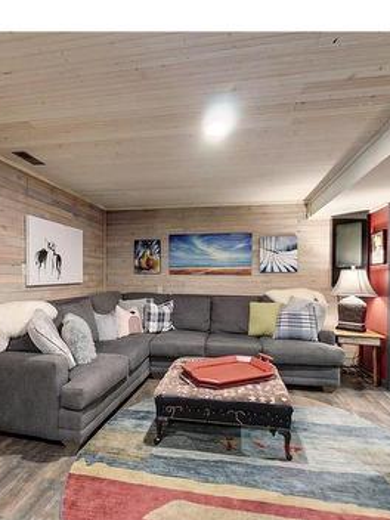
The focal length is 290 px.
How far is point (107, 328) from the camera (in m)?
3.437
